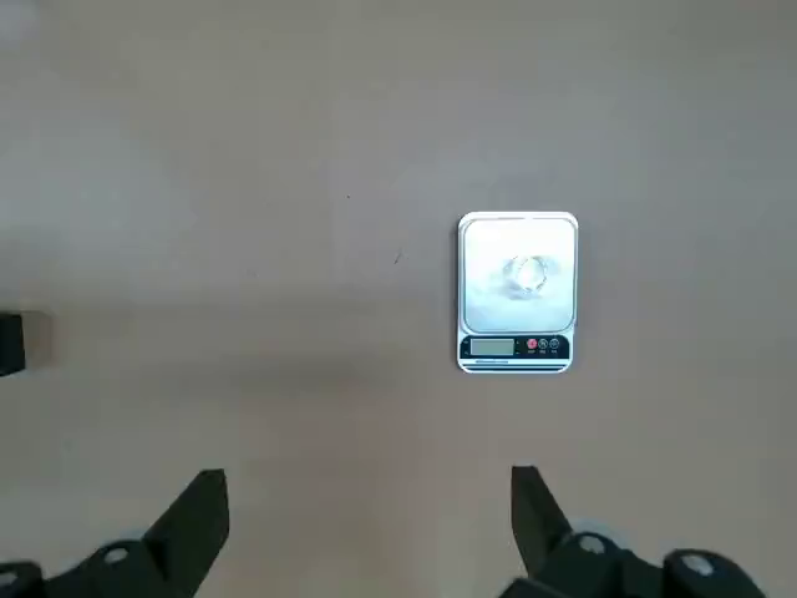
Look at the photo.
the white electronic scale distance from lens: 0.59 meters.
est. distance the measuring cup at (527, 273) to the white electronic scale at (519, 310): 0.05 meters.
the white electronic scale est. width: 0.15 meters.
